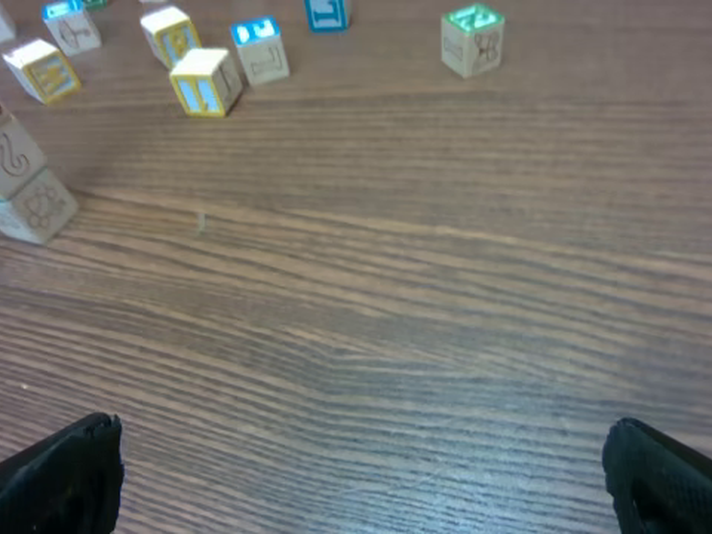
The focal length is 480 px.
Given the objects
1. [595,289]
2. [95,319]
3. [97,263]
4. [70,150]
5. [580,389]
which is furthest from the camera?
[70,150]

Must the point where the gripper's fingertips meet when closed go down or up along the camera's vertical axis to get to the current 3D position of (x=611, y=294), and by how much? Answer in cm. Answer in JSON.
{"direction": "up", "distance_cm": 2.3}

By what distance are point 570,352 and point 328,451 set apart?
96 millimetres

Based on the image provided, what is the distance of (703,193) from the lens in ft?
0.71

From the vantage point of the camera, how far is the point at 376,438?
168 millimetres

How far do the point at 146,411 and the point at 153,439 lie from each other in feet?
0.04

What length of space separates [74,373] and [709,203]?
11.37 inches

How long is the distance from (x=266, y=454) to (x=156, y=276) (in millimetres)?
108

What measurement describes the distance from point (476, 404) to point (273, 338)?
85 mm

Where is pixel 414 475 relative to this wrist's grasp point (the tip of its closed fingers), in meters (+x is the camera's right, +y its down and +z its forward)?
(0.016, 0.035, 0.064)

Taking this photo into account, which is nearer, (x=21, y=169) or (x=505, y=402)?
(x=505, y=402)

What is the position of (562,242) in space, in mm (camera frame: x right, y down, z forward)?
(93, -11, 211)

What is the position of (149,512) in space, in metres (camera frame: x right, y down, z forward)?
(-0.070, 0.083, 0.165)

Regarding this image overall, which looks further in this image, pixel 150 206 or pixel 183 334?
pixel 150 206

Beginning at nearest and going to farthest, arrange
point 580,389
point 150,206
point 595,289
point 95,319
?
1. point 580,389
2. point 595,289
3. point 95,319
4. point 150,206

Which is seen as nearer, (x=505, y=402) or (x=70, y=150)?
(x=505, y=402)

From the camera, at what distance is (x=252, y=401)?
0.606 ft

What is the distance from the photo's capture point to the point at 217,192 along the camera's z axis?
0.872ft

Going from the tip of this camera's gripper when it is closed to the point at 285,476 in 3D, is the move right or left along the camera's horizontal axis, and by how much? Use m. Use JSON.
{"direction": "left", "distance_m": 0.028}

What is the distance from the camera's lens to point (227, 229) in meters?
0.25

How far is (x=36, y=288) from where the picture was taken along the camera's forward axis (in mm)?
239

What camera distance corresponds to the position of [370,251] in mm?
224

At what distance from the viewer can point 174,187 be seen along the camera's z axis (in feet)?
0.90

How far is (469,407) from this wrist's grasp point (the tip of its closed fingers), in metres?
0.09

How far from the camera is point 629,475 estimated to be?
84mm

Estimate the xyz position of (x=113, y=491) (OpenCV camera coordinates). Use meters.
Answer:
(-0.047, 0.044, 0.095)

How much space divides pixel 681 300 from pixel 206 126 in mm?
275
